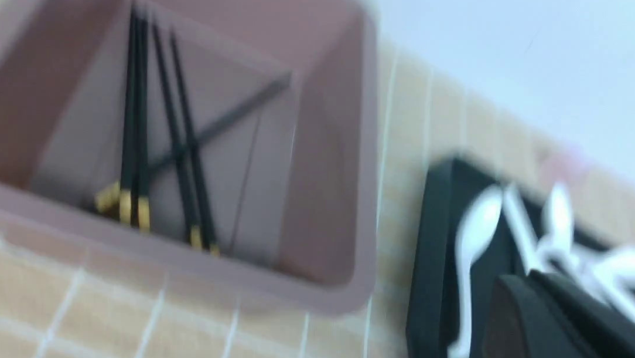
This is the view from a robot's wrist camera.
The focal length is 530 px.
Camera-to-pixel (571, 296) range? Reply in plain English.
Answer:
10.3 centimetres.
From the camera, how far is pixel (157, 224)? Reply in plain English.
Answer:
Depth: 38.3 centimetres.
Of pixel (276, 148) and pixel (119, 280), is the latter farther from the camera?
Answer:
No
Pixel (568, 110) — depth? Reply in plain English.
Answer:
It's 70.2 centimetres away.
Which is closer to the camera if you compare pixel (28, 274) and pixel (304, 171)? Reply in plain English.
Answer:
I'd say pixel (28, 274).
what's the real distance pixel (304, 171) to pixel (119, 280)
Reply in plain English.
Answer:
18.0 centimetres
